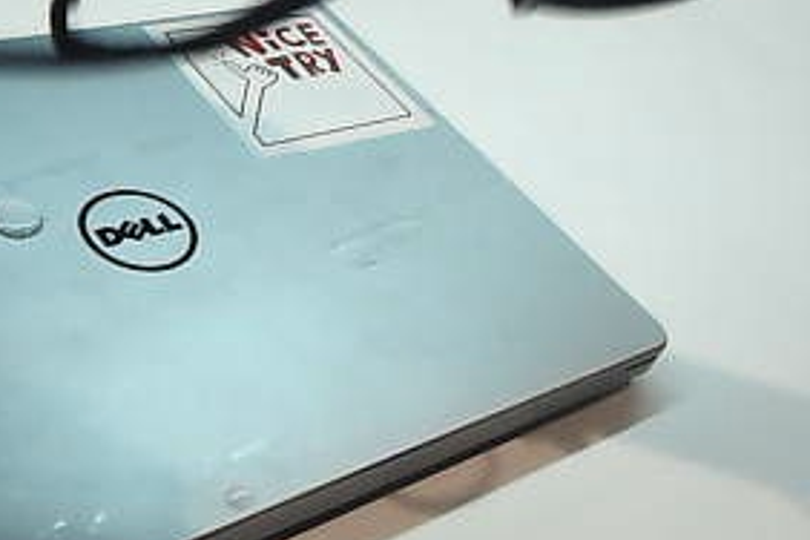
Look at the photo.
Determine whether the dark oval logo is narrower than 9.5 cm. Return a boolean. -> true
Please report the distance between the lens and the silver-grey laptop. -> 39.0 cm
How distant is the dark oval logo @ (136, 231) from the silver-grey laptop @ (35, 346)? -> 6.5 cm
